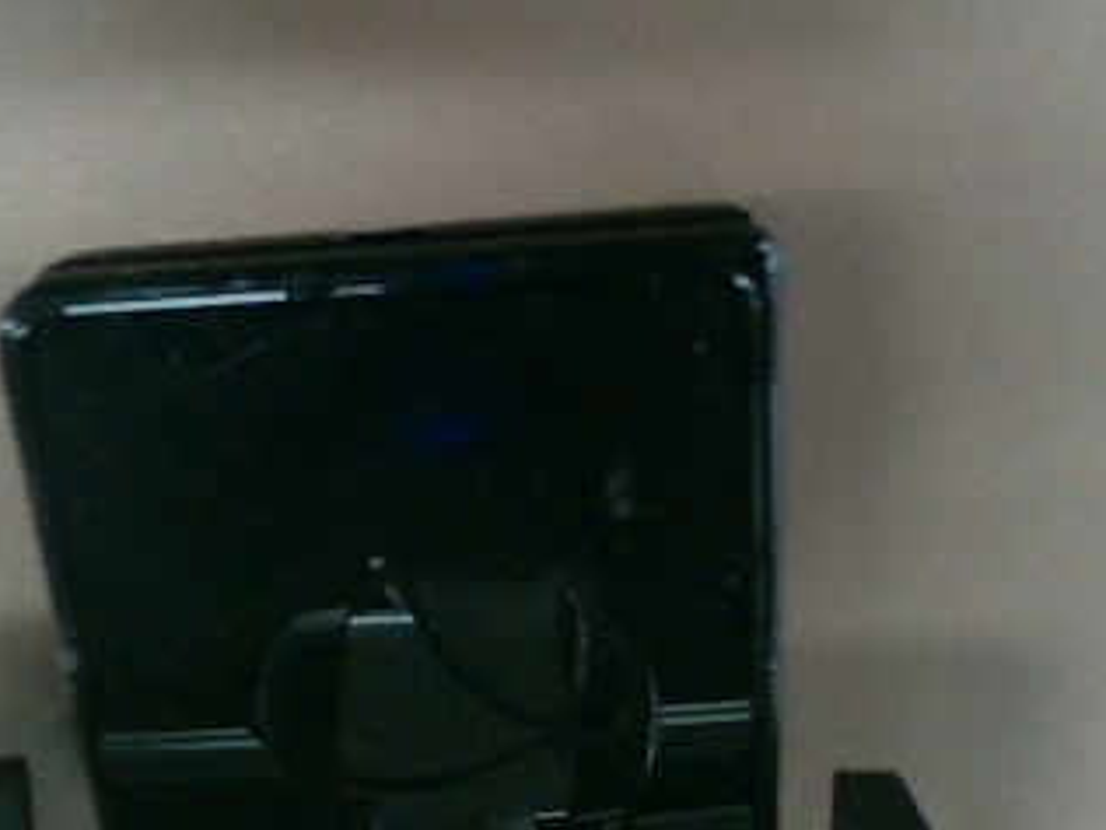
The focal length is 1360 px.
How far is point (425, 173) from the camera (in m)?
0.128
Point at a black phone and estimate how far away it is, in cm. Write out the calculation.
Location: (365, 485)
Edges: (71, 674), (771, 674)
Size in the image = 771 − 71 = 700 px
Actual size ≈ 7.0 cm
Depth = focal length × actual size ÷ size in the image = 1360 × 7.0 ÷ 700 = 13.6 cm
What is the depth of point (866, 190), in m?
0.130
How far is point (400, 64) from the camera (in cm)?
12.4
